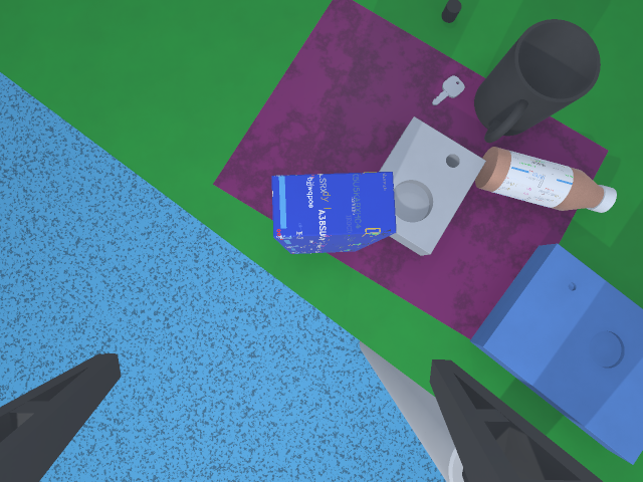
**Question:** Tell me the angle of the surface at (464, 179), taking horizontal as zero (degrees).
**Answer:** Roughly 0°

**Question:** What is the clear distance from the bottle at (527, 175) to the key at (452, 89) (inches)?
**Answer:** Roughly 3.2 in

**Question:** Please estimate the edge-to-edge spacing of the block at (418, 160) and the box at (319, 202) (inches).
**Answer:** Roughly 0.2 in

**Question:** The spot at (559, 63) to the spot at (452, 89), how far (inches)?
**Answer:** Roughly 4.4 in

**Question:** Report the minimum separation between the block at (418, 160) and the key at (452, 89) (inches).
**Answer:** Roughly 1.7 in

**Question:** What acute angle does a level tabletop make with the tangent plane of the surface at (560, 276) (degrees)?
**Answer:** Roughly 0°

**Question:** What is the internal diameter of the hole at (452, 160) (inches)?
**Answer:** Roughly 0.6 in

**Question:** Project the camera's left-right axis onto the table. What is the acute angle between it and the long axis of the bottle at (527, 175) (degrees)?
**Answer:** Roughly 15°

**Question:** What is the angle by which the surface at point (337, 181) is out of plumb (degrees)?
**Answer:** Roughly 90°

